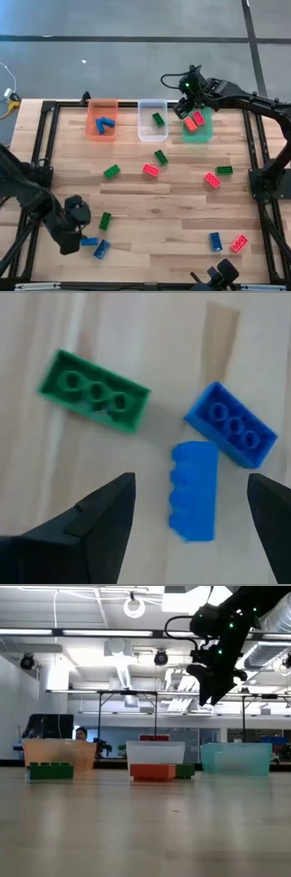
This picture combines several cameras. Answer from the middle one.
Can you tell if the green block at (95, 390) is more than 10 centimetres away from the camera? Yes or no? yes
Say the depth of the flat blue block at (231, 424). 19.2 centimetres
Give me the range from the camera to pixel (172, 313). 20.8 centimetres
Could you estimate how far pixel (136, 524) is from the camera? 19.3 centimetres
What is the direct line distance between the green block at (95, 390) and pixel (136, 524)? 9.9 centimetres
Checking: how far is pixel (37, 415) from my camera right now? 18.8 centimetres
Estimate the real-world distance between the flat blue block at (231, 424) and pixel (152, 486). 7.6 centimetres
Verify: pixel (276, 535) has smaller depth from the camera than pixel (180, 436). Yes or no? yes
